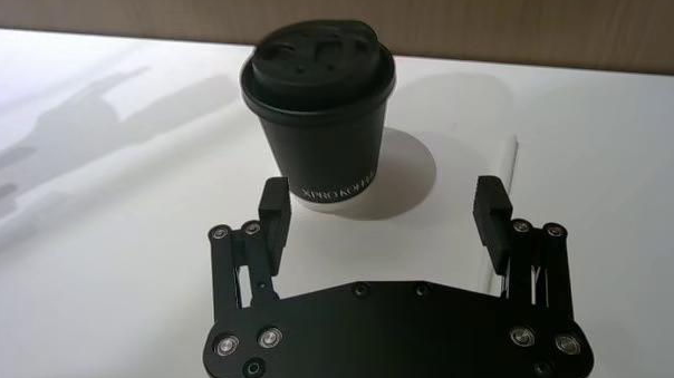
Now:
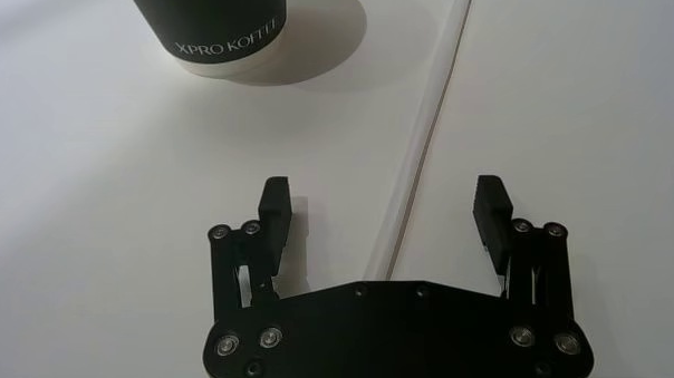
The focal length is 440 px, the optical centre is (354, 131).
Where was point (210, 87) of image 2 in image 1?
[322, 219]
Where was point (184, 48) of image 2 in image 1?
[308, 193]
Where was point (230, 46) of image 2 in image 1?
[342, 192]
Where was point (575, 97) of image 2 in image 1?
[606, 235]
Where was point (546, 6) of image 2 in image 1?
[578, 154]
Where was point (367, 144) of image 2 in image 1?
[446, 272]
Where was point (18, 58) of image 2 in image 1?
[174, 193]
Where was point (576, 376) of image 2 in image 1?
on the gripper
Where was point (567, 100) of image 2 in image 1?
[600, 238]
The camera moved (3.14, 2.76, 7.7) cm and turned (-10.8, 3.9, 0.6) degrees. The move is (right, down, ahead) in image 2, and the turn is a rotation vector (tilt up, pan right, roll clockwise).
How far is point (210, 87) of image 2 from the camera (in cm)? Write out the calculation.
In image 1: (322, 219)
Lens distortion: small
Without the rotation = (322, 219) rotated by (10.8, -3.9, -0.6) degrees = (293, 136)
Parallax in x = 293 − 210 = 83 px
Pixels from centre = 293 − 354 = -61 px
Depth = (focal length × move right − pixels from centre × move ahead) ÷ parallax = (440 × 3.14 − (-61) × 7.7) ÷ 83 = (1381.6 − (-469.7)) ÷ 83 = 1851.3 ÷ 83 = 22.3 cm
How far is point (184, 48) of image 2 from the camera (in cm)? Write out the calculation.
In image 1: (308, 193)
Lens distortion: small
Without the rotation = (308, 193) rotated by (10.8, -3.9, -0.6) degrees = (278, 110)
Parallax in x = 278 − 184 = 94 px
Pixels from centre = 278 − 354 = -76 px
Depth = (focal length × move right − pixels from centre × move ahead) ÷ parallax = (440 × 3.14 − (-76) × 7.7) ÷ 94 = (1381.6 − (-585.2)) ÷ 94 = 1966.8 ÷ 94 = 20.9 cm
